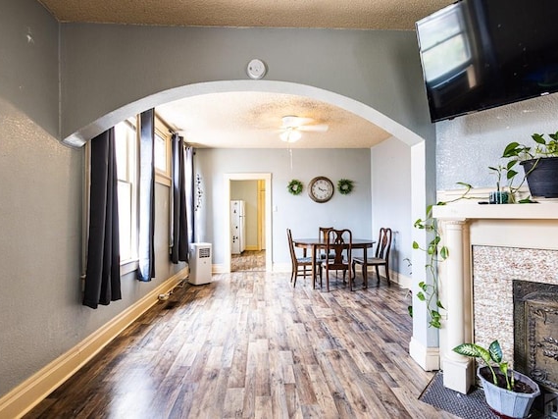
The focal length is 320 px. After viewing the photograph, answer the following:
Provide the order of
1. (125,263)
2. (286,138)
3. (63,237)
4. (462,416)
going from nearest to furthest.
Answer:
1. (462,416)
2. (63,237)
3. (125,263)
4. (286,138)

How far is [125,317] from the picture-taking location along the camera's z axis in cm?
316

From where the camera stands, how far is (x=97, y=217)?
7.95 feet

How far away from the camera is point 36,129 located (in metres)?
1.89

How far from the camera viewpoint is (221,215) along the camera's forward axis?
20.6 feet

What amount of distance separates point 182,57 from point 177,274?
3910 millimetres

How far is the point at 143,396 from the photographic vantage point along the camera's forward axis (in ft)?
6.43

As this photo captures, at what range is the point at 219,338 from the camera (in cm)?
294

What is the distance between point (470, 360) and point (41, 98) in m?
3.20

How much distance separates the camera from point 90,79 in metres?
2.13

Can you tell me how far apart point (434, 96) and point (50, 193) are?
100 inches

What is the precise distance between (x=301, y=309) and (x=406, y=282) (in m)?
2.07

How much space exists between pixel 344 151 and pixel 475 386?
16.3 feet

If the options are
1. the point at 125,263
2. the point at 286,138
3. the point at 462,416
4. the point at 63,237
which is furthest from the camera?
the point at 286,138

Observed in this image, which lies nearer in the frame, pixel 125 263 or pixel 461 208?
pixel 461 208

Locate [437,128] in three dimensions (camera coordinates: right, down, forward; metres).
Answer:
(1.15, -0.59, 2.34)

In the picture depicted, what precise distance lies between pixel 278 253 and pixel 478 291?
4.49 meters

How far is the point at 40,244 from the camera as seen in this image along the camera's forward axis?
1923 mm

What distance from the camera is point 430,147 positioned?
2.35 metres

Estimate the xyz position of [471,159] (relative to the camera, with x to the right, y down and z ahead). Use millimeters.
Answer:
(1285, -335, 2163)

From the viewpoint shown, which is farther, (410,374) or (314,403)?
(410,374)

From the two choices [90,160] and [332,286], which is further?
[332,286]

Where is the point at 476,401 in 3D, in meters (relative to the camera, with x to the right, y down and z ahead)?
(1.19, 1.16, 1.95)
